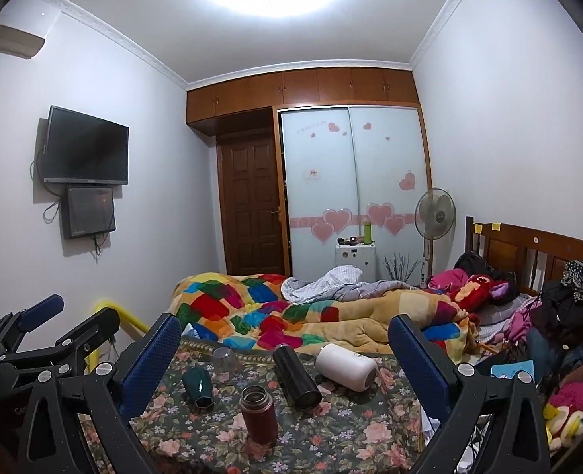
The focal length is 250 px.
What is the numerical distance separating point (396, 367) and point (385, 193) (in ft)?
6.425

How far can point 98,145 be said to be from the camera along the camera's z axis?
3.601 feet

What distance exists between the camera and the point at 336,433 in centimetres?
35.0

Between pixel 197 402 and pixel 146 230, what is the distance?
1679mm

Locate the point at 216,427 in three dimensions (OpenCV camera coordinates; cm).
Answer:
(-14.9, 38.8, 37.4)

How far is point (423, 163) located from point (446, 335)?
78.16 inches

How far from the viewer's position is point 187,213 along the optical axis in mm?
2435

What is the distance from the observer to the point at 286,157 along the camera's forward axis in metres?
2.347

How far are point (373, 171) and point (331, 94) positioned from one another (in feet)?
2.914

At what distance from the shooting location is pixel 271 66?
7.070 feet

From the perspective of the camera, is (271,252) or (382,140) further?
(271,252)

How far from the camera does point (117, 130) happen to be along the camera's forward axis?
125.0cm

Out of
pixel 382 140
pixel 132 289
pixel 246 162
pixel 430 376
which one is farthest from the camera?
pixel 246 162

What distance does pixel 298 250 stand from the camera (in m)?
2.436

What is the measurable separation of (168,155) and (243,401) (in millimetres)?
2301

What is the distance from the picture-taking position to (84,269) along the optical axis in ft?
3.459

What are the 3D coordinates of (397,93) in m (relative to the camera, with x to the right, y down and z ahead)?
(1.111, -1.494, 2.079)

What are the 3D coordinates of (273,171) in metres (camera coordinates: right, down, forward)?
(-0.218, -0.810, 2.956)

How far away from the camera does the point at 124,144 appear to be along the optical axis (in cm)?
133.4

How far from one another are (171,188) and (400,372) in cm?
228.9

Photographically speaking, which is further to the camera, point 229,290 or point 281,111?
point 281,111

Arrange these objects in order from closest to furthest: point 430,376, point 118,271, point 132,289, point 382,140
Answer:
point 430,376 < point 118,271 < point 132,289 < point 382,140

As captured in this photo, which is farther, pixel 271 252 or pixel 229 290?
pixel 271 252
